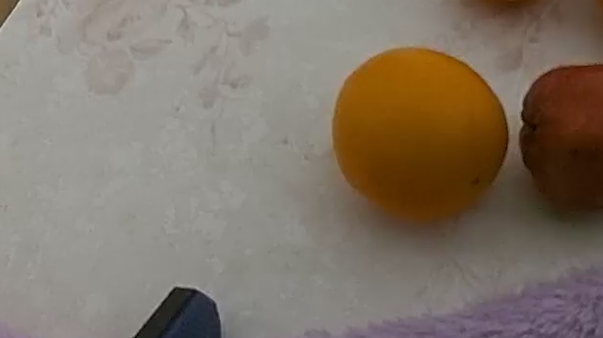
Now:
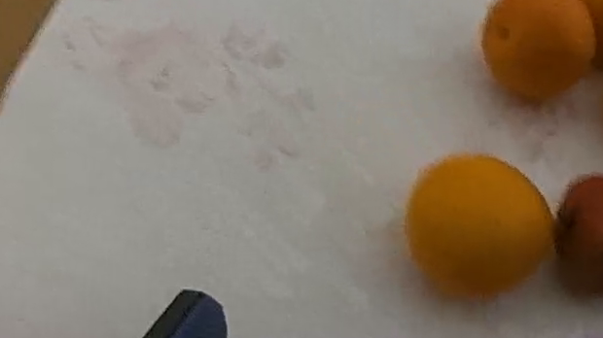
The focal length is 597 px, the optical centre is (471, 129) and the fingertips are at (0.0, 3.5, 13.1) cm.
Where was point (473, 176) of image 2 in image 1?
[404, 70]
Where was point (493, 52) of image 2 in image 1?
out of view
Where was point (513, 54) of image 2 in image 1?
out of view
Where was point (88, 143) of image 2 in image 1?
[46, 97]
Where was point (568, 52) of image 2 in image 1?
out of view
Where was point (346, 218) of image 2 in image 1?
[288, 144]
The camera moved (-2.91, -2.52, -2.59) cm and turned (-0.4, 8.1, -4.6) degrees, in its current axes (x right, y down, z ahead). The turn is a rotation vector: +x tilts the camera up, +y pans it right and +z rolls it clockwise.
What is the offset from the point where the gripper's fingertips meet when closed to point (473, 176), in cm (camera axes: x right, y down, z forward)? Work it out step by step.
Match in image 1: (404, 70)
Lens distortion: small
With the camera's turn undone = (404, 70) rotated by (0.4, -8.1, 4.6) degrees = (322, 55)
Disparity in x = 322 - 473 = -151 px
Pixels from centre = 322 - 471 = -149 px
Depth = (focal length * move right - pixels from centre * move ahead) / disparity = (597 * (-2.91) - (-149) * (-2.59)) / (-151) = (-1737.27 - 385.91) / (-151) = -2123.18 / (-151) = 14.1 cm
Right of the camera = (x - centre x) * depth / focal length = (473 - 471) * 14.1 / 597 = 0.0 cm
Down from the camera = (y - centre y) * depth / focal length = (176 - 129) * 14.1 / 597 = 1.1 cm
From the fingertips = (right, down, depth) - fingertips = (0.0, 1.1, 14.1) - (0.0, 3.5, 13.1) = (0.0, -2.4, 1.0) cm
Between the fingers? no
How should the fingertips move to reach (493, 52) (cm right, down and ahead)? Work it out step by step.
Match in image 1: out of view, so can't triangulate
Depth ~ 17.5 cm
Right of the camera = (x - centre x) * depth / focal length = (493 - 471) * 17.5 / 597 = 0.6 cm
Down from the camera = (y - centre y) * depth / focal length = (52 - 129) * 17.5 / 597 = -2.3 cm
From the fingertips = (right, down, depth) - fingertips = (0.6, -2.3, 17.5) - (0.0, 3.5, 13.1) = (0.6, -5.8, 4.4) cm
Between the fingers? no
